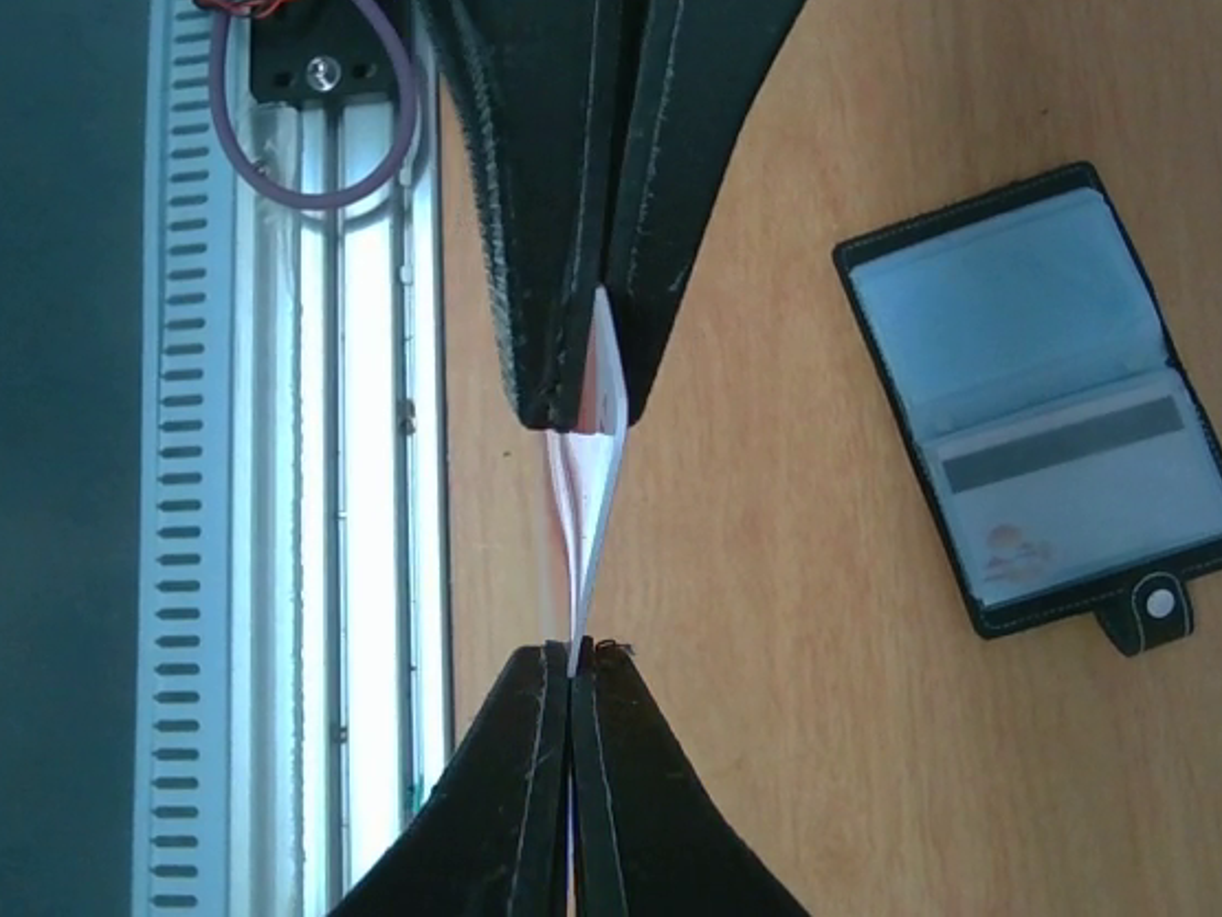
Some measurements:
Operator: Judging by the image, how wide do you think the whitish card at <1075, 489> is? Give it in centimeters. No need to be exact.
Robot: The whitish card at <1075, 489>: about 6 centimeters.
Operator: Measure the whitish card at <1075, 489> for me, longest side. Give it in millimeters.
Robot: Roughly 94 millimeters at its longest.
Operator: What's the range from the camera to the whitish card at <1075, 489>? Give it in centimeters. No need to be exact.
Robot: That's 31 centimeters.
